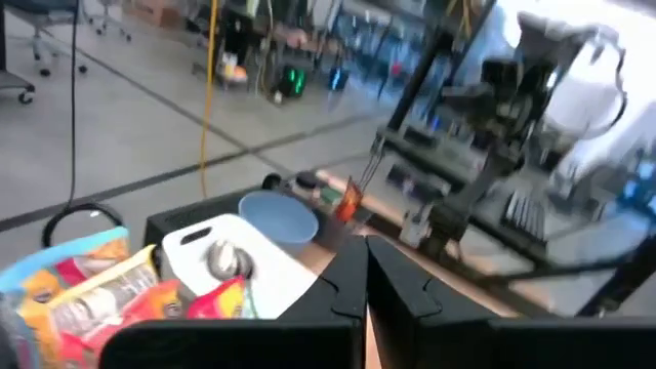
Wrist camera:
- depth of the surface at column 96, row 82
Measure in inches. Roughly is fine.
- About 121in from the camera.
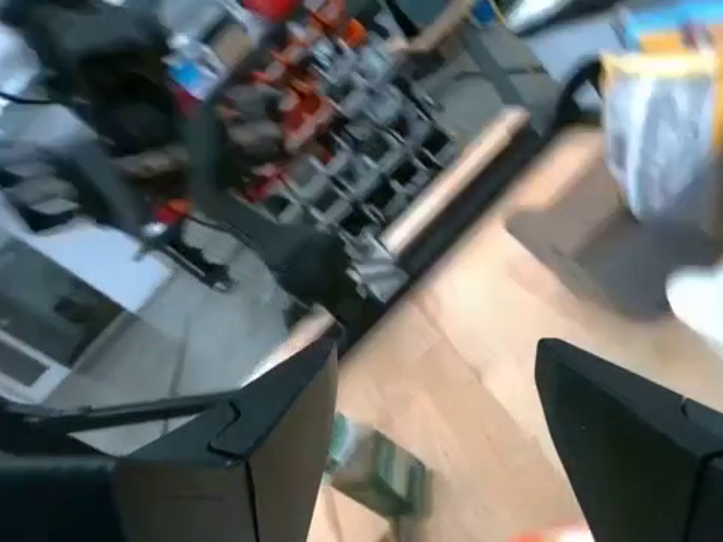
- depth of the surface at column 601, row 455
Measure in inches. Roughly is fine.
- About 3in from the camera.
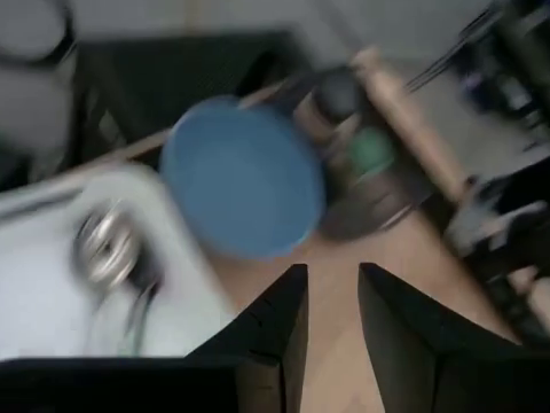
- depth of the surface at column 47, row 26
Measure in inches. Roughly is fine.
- About 53in from the camera.
